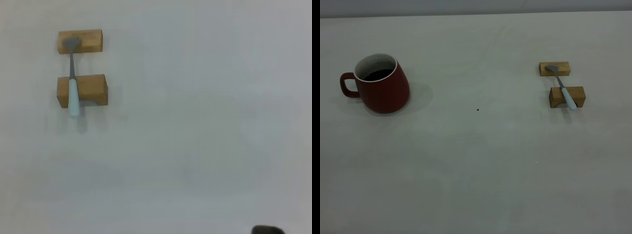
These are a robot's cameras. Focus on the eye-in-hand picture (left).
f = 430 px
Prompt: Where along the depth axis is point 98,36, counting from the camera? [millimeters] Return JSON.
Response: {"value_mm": 610}

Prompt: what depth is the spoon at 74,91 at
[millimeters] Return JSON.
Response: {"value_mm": 539}

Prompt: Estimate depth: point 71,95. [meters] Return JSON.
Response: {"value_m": 0.538}

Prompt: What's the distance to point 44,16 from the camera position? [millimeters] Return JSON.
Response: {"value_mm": 646}

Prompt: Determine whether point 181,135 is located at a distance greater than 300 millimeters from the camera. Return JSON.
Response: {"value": true}

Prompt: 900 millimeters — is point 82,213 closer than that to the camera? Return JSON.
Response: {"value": true}

